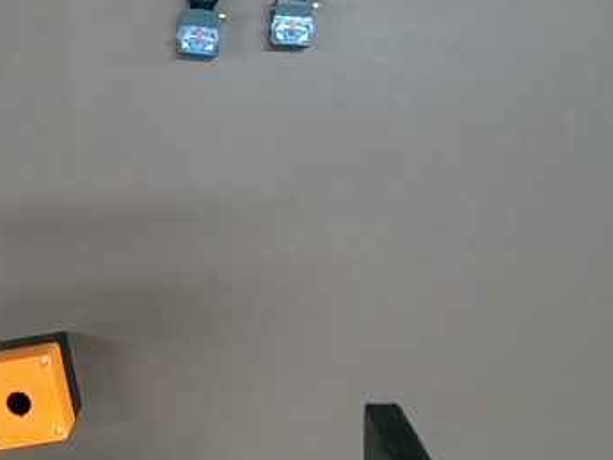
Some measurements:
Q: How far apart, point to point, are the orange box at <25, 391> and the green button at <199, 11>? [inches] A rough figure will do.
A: 14 inches
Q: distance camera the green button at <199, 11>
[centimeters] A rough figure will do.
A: 57 centimeters
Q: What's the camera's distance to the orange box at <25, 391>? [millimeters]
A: 579 millimeters
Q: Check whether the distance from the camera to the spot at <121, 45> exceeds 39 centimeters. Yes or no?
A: yes
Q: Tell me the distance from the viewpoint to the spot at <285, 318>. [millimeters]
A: 656 millimeters
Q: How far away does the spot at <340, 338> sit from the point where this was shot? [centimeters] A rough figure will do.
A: 66 centimeters
